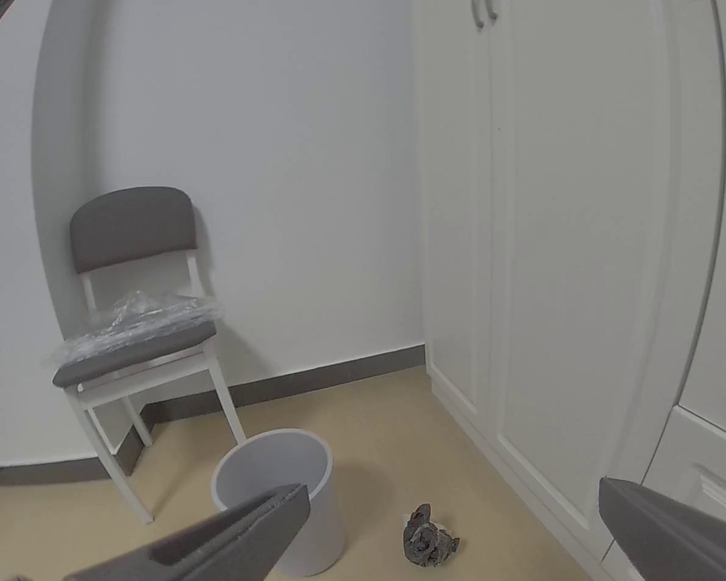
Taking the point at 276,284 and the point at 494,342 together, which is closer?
the point at 494,342

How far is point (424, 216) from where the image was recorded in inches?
34.63

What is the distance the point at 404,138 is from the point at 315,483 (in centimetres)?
108.0

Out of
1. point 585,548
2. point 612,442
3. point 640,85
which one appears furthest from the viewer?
point 585,548

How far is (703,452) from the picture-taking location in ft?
0.56

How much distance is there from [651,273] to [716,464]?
0.743 ft

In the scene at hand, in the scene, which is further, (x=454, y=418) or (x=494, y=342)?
(x=454, y=418)

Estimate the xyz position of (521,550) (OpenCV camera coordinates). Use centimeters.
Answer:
(29.4, 53.0, 44.8)

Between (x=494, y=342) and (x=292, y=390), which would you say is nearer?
(x=494, y=342)

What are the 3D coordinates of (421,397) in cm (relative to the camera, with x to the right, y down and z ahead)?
(20.1, 38.1, 106.7)

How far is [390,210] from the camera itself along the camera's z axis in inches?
44.23

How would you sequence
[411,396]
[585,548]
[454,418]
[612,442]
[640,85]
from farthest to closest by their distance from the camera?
[411,396], [454,418], [585,548], [612,442], [640,85]

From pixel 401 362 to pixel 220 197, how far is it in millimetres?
898

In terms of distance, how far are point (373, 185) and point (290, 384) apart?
785 mm

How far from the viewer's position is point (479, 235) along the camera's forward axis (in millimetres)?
606

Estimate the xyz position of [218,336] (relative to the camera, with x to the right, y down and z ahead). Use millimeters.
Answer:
(-514, 149, 1093)

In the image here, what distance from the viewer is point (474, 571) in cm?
43.6

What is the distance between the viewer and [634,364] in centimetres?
27.5

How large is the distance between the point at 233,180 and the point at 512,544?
1.24m

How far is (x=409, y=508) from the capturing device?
62.6 cm

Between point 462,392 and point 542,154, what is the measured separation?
0.64 m

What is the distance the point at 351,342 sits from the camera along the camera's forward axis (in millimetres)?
1207

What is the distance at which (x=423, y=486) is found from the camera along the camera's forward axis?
0.68 meters
